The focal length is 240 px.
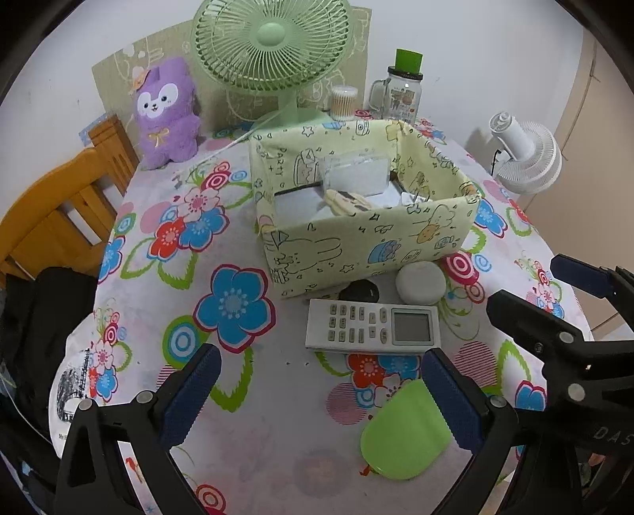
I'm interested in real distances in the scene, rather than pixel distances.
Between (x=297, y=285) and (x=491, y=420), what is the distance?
18.0 cm

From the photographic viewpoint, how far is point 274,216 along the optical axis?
0.568 feet

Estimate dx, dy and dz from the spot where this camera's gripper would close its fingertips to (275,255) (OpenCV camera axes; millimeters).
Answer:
(-31, -50, 40)

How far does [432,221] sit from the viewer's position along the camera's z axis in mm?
180

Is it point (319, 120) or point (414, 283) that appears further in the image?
point (319, 120)

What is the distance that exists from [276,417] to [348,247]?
0.151 m

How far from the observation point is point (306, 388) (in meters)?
0.191

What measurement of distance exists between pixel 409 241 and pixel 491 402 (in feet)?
0.514

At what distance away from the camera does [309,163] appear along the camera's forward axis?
10.38 inches

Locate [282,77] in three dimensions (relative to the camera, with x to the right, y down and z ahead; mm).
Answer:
(-49, -267, 244)

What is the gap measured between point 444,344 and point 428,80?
658 millimetres

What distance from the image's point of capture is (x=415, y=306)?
211 millimetres

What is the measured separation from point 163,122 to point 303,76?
0.258m

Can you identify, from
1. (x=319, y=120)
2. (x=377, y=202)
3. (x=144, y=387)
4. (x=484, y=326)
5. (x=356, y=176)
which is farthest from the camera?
(x=319, y=120)

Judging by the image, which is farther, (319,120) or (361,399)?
(319,120)

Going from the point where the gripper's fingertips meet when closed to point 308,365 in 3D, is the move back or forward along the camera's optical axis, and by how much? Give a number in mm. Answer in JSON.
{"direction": "forward", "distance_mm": 71}

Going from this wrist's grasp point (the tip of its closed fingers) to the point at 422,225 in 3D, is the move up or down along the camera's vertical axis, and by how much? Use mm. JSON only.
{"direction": "up", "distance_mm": 76}

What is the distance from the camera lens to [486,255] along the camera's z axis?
0.264 m

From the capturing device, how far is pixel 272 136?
0.228 m

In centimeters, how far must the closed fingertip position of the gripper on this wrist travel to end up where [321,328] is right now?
7.0

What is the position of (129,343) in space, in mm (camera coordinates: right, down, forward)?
(-210, 75, 202)

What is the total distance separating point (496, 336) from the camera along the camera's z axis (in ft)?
0.687

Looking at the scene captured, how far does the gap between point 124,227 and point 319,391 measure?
37.2cm

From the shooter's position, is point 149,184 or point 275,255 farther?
point 149,184

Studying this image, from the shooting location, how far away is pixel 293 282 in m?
0.206

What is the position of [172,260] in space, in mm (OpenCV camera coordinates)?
(-179, -20, 258)

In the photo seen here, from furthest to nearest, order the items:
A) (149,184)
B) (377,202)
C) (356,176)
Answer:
1. (149,184)
2. (377,202)
3. (356,176)
